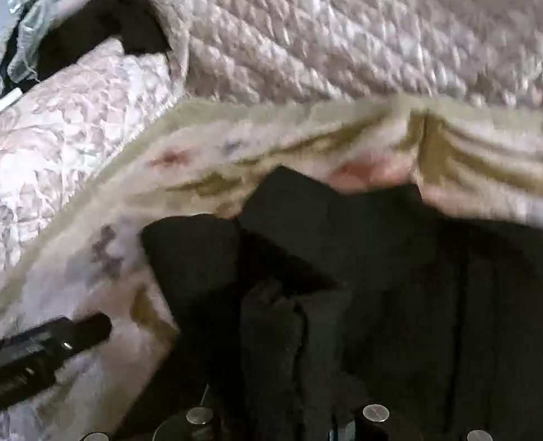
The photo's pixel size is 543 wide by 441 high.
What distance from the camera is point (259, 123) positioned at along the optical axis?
451 millimetres

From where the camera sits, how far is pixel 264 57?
48.7 centimetres

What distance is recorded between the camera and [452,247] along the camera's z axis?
0.17 m

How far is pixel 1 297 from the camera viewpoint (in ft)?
0.91

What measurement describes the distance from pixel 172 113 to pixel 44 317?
37.5 cm

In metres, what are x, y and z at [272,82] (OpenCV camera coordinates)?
(0.000, -0.217, 0.506)

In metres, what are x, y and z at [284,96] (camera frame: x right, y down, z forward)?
(0.019, -0.195, 0.510)

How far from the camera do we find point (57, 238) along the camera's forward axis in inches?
12.94

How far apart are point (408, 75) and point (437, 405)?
1.409 feet

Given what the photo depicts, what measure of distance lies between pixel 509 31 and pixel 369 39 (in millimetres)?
196

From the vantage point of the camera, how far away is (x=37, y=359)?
0.11m

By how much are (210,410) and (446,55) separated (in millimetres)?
479

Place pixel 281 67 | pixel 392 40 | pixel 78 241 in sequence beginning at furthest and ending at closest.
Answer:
pixel 281 67, pixel 392 40, pixel 78 241

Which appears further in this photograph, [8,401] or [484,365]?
[484,365]

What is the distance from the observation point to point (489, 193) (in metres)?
0.23

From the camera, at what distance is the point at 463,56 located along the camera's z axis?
36.6cm

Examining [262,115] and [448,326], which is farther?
[262,115]

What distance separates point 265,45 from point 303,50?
0.203ft

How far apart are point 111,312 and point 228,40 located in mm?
448

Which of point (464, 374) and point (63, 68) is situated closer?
point (464, 374)

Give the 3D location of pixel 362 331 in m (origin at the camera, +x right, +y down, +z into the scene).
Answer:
(0.042, 0.050, 0.146)

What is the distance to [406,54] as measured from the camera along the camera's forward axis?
1.321 ft

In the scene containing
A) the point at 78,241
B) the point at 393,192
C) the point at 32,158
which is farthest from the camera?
the point at 32,158
